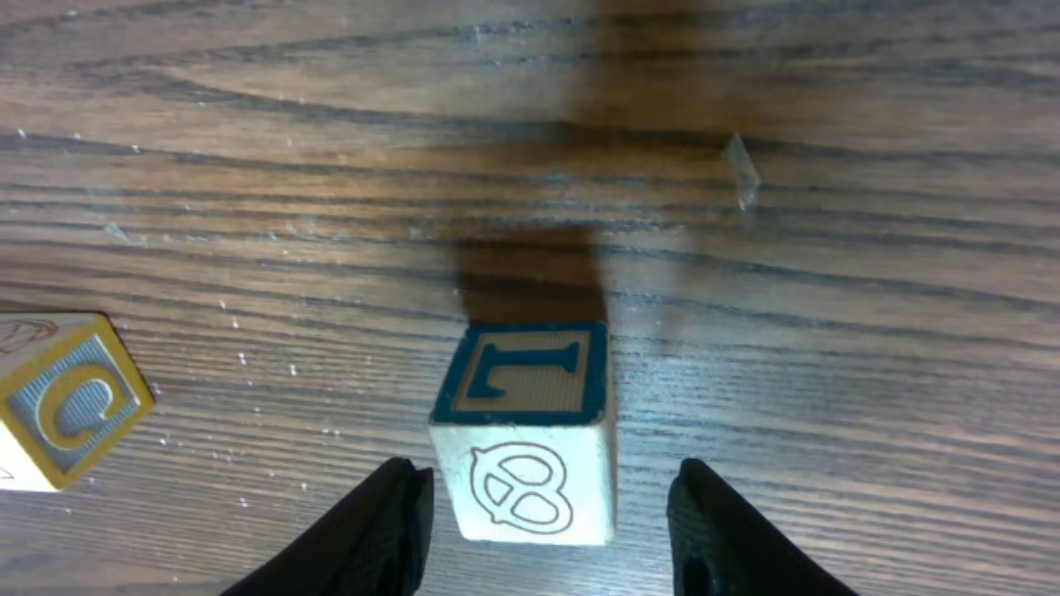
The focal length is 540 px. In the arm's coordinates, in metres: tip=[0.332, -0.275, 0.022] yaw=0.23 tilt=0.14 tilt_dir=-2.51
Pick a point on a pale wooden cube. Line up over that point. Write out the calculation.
Pale wooden cube: pixel (524, 408)
Spot straight below the gripper: (526, 489)
Offset right in the picture ~ 0.000 m
Offset up in the picture ~ 0.016 m
Picture right, in the arm's axes = (cos(yaw), sin(yaw)) = (cos(0.23), sin(0.23)) = (0.974, 0.228)
Picture up, in the arm's axes = (-sin(yaw), cos(yaw)) = (-0.228, 0.974)
Move = offset right * picture right + offset up * picture up = 0.000 * (0.974, 0.228) + 0.016 * (-0.228, 0.974) = (-0.004, 0.016) m
Target = tip + move = (0.332, -0.275) + (-0.004, 0.016) = (0.328, -0.259) m
Distance to move = sqrt((-0.004)**2 + 0.016**2) = 0.016 m
Lined up already (within 0.02 m)? 0.016 < 0.02, so yes
